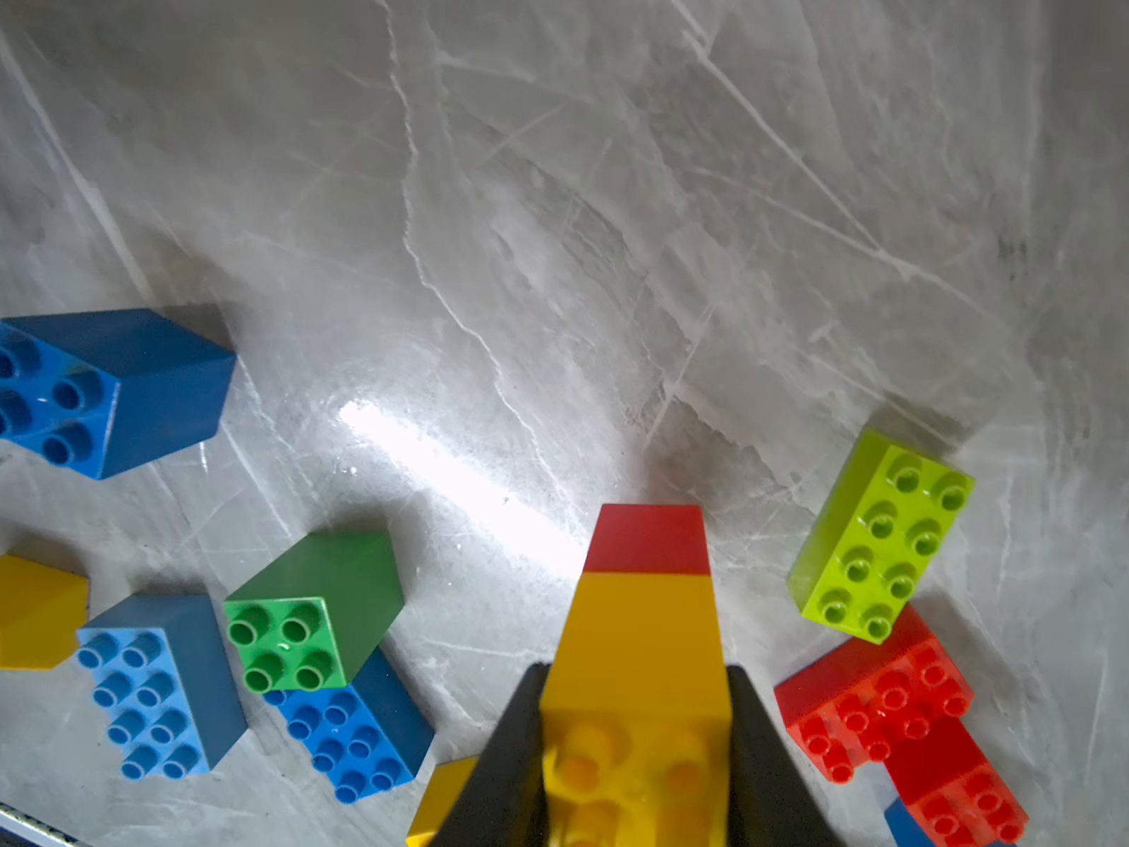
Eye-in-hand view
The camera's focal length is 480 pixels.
1. I need the long lime-green studded plastic brick at x=900, y=498 at the green square brick at x=311, y=615. Do I move it left or right in the picture?
left
2. To reach the blue square brick at x=152, y=651, which way would the yellow brick at x=448, y=774 need to slide across the image, right or left?
left
3. To get the blue square brick at x=152, y=651 onto the long lime-green studded plastic brick at x=900, y=498, is the required image direction down or up?
up
